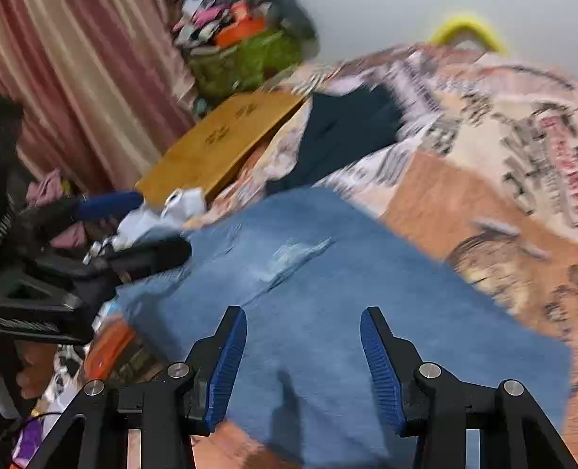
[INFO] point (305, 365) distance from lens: 0.184 metres
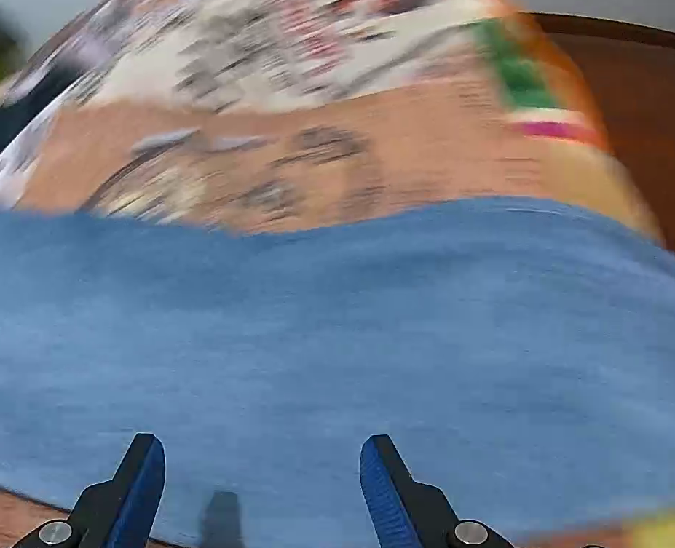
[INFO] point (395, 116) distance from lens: 0.365 metres
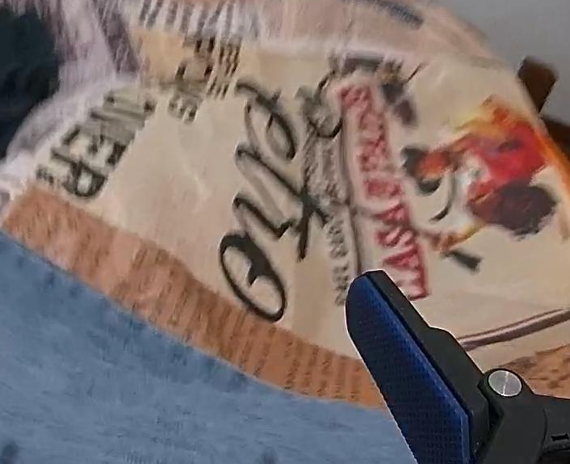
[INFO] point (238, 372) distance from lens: 0.284 metres
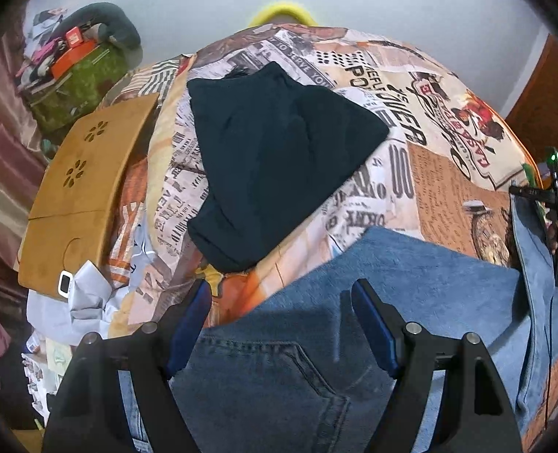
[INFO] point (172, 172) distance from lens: 0.295 metres
